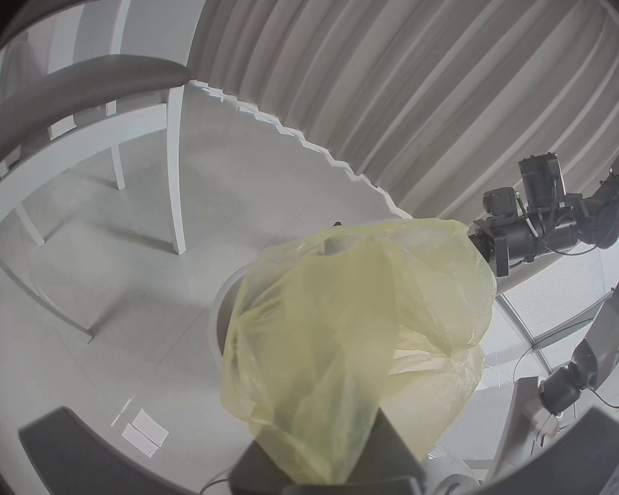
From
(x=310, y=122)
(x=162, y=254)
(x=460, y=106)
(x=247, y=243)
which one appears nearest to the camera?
(x=162, y=254)

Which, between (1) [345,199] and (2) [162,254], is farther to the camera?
(1) [345,199]

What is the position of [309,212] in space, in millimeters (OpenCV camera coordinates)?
(0, -152, 828)

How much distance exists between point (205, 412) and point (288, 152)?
1223 millimetres

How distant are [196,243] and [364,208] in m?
0.859

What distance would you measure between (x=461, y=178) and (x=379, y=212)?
1.849 ft

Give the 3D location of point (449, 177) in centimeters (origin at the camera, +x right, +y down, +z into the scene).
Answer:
(86.3, -44.8, 98.4)

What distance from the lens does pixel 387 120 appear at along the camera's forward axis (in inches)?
37.64

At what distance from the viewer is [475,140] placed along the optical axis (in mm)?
772

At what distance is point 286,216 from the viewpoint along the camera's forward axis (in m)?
0.753

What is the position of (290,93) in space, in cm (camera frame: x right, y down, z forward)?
(-14.5, -105.7, 111.8)

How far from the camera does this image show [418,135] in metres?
0.947

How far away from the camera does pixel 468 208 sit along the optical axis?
0.972 m

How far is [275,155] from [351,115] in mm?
550

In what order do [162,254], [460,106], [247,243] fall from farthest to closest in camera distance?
[460,106] → [247,243] → [162,254]

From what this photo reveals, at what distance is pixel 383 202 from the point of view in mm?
1219

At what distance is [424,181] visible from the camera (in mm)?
1052

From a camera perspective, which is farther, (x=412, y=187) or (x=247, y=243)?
(x=412, y=187)

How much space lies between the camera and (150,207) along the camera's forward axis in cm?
52.4

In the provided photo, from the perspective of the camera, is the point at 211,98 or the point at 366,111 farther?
the point at 211,98

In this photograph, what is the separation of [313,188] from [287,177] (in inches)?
5.61

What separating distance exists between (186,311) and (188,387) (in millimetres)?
181

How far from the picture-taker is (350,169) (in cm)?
127.1
